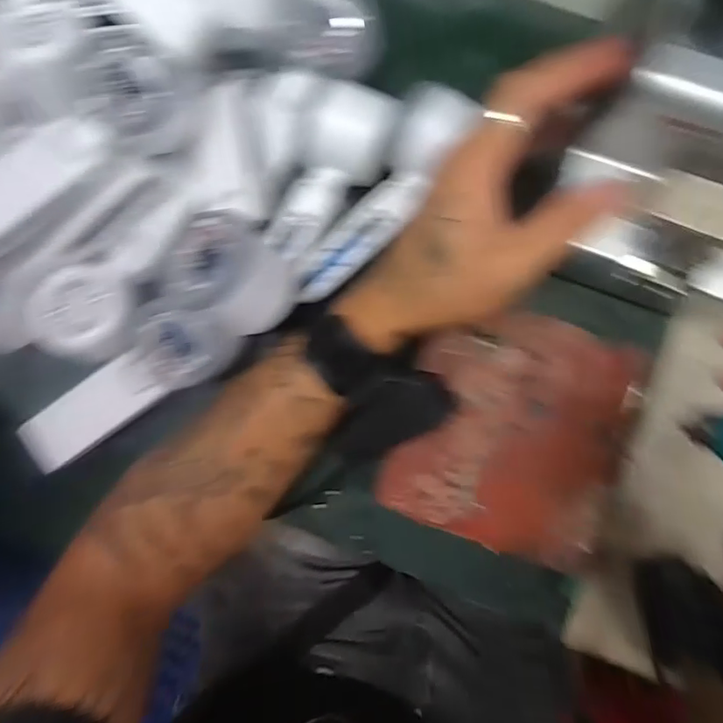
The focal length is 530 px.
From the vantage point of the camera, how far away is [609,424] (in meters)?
0.352

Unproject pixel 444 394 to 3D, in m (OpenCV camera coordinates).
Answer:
(0.051, 0.019, 0.337)

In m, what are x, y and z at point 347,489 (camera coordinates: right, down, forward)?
(-0.010, 0.086, 0.375)

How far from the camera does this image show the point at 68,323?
0.320 meters

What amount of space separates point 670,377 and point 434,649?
299 millimetres

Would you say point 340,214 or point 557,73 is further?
point 340,214

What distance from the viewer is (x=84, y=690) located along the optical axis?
25.6cm

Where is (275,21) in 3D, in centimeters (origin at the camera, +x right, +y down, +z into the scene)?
(-5.4, -21.4, 31.6)

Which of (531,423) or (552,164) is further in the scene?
(531,423)

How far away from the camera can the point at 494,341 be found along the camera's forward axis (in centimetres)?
32.9

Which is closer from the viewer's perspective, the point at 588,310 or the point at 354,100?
the point at 354,100

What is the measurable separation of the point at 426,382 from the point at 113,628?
0.697 feet

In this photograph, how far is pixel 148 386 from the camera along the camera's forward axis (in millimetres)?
340

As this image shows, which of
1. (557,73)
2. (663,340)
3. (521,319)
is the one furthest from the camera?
(663,340)

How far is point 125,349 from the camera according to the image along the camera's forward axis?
1.084ft

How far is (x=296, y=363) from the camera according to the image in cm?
30.2

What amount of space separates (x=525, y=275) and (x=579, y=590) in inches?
9.06

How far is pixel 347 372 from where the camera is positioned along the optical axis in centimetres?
30.1

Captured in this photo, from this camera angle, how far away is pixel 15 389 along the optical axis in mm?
765

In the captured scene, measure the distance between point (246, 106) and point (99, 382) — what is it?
0.208 meters

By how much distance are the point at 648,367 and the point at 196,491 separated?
0.995 ft

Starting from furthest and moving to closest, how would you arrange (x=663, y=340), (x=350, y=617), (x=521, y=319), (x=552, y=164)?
1. (x=350, y=617)
2. (x=663, y=340)
3. (x=521, y=319)
4. (x=552, y=164)

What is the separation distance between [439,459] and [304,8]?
29.4cm
